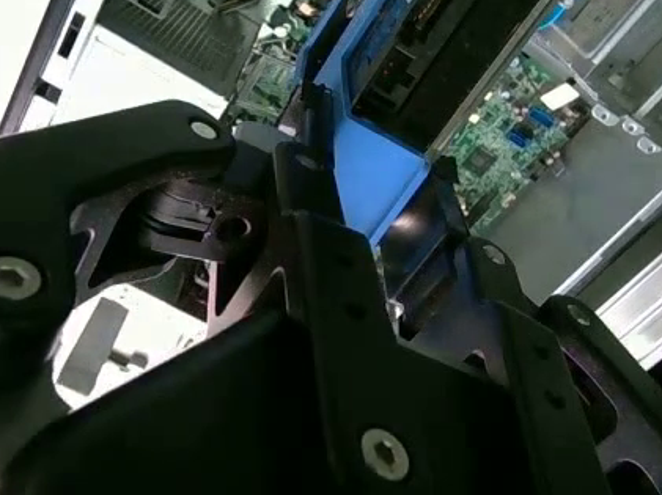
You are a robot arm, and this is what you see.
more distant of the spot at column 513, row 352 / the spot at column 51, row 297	the spot at column 513, row 352
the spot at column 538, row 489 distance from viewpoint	7 cm
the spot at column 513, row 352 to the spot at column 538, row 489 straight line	2 cm
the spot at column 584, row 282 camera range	38 cm
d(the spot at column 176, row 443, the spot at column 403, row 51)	9 cm
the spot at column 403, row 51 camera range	13 cm
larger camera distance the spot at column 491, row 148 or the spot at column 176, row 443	the spot at column 491, row 148
